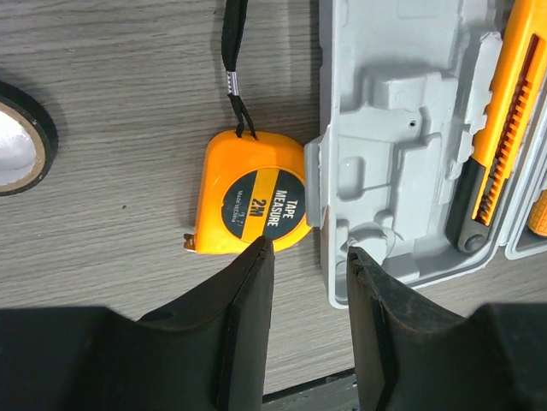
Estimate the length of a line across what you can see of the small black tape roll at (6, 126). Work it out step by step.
Actual span ≈ 4.1 cm
Endpoints: (6, 84), (6, 194)
Apparent span = 194 - 84 = 110 px
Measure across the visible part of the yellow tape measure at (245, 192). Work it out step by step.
Actual span ≈ 4.7 cm
Endpoints: (201, 192), (303, 192)
Apparent span = 303 - 201 = 102 px
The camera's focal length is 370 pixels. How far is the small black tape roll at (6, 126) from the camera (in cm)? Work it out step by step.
Distance = focal length * actual span / apparent span = 370 * 4.1 / 110 = 13.8 cm
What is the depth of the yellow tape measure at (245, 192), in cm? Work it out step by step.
Distance = focal length * actual span / apparent span = 370 * 4.7 / 102 = 17.0 cm
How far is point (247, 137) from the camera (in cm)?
16.2
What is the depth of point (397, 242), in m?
0.231
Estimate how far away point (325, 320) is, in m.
0.267
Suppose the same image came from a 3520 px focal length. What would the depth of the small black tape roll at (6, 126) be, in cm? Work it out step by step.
Distance = focal length * actual span / apparent span = 3520 * 4.1 / 110 = 131.2 cm
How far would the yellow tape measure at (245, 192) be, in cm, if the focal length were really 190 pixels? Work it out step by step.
Distance = focal length * actual span / apparent span = 190 * 4.7 / 102 = 8.8 cm
